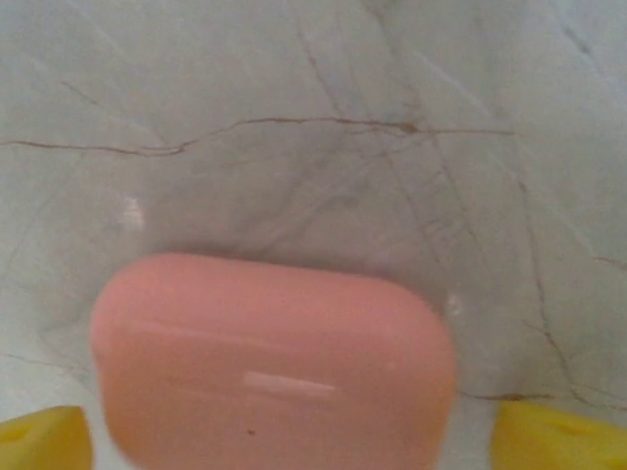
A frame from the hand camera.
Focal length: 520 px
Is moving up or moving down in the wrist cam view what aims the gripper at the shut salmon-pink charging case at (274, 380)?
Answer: Up.
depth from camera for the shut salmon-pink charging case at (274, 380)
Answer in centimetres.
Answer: ~7.8 centimeters.
